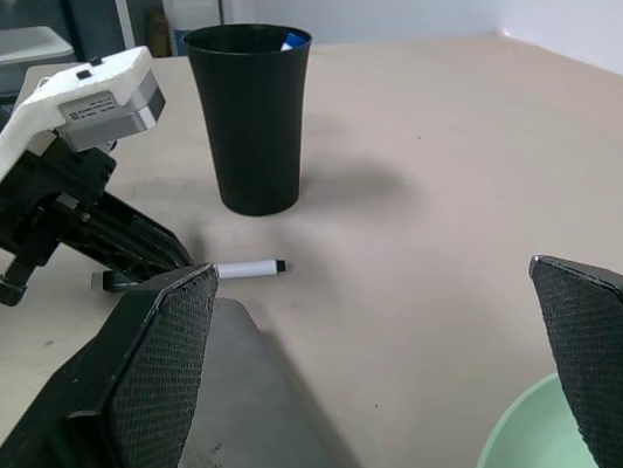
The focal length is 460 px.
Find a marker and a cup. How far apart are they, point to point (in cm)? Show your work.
Marker: at (244, 269), depth ≈ 27.7 cm
Cup: at (249, 117), depth ≈ 28.5 cm
Offset across the image ≈ 9.4 cm
Depth offset = 28.5 − 27.7 = 0.8 cm
Total distance = √(offset across the image² + depth offset²) = √(9.4² + 0.8²) = 9.4 cm
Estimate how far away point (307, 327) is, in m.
0.247
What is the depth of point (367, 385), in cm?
21.7
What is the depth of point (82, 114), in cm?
18.8
